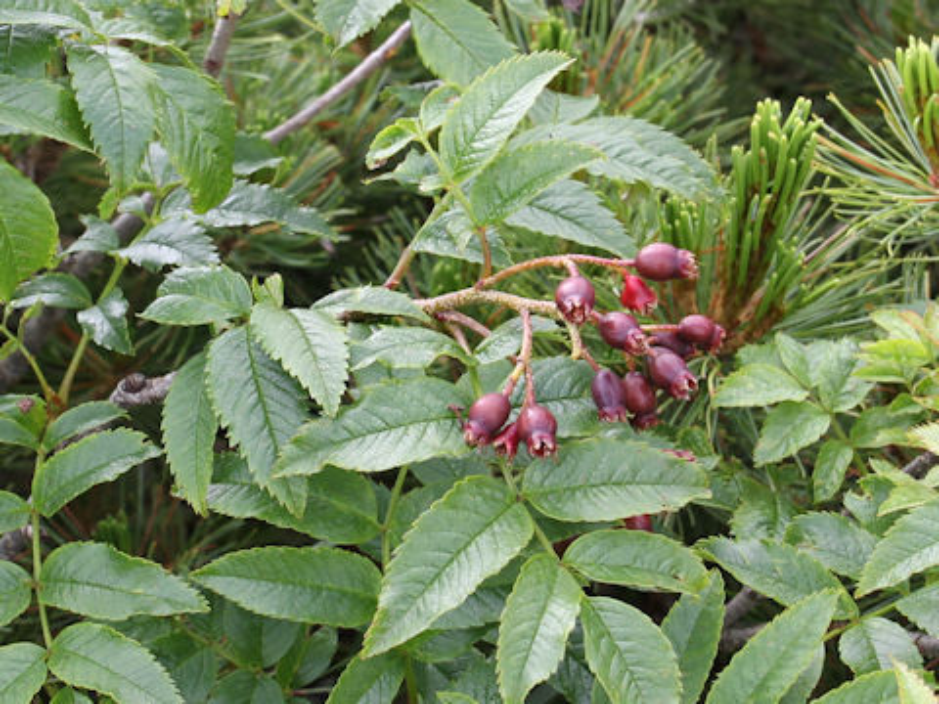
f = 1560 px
The estimated depth of the berry stem at x=556, y=264 from the camera is 314 millimetres.
Based on the photo, the length of the green leaflet at x=382, y=431 is estimated at 36 millimetres.
Edge to edge, the dark red berry at x=666, y=263 spans 7 millimetres.
Width-wise, the green leaflet at x=382, y=431 comes in at 15 millimetres.
From one end to the other, the dark red berry at x=666, y=263 is roughly 12 millimetres.
